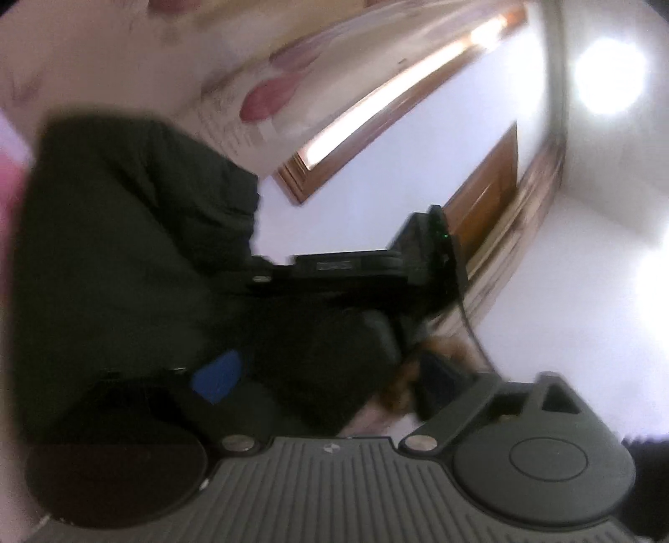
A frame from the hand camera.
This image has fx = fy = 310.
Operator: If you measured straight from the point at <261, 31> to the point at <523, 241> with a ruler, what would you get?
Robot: ~1.75 m.
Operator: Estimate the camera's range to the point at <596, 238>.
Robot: ~1.61 m.
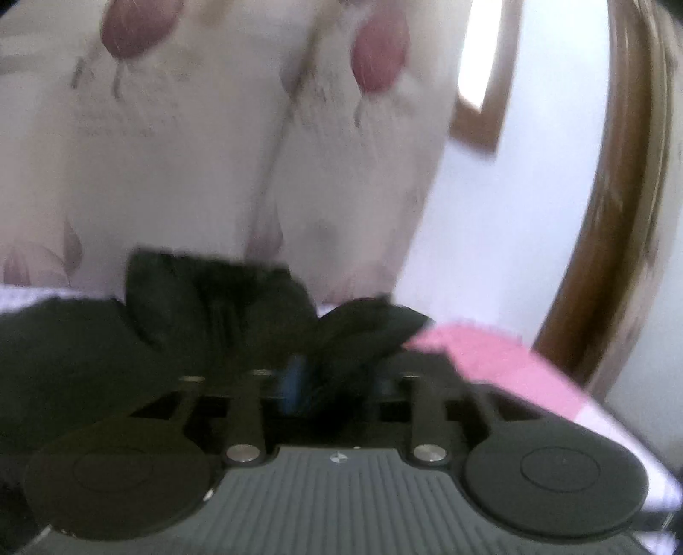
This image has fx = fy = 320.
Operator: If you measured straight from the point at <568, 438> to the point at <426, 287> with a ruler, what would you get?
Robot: ~0.49 m.
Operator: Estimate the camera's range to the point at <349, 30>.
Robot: ~0.25 m.
